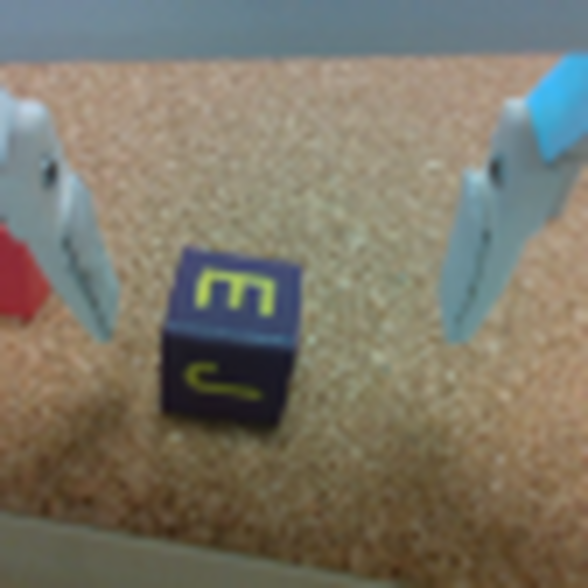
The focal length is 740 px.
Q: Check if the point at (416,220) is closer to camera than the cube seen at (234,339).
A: no
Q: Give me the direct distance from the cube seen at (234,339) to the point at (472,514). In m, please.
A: 0.079 m
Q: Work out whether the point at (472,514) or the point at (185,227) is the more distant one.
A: the point at (185,227)
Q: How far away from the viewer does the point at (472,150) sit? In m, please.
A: 0.330 m
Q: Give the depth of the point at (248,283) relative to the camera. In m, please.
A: 0.198 m
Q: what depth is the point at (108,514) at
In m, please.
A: 0.185 m
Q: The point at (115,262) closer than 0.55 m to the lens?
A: yes
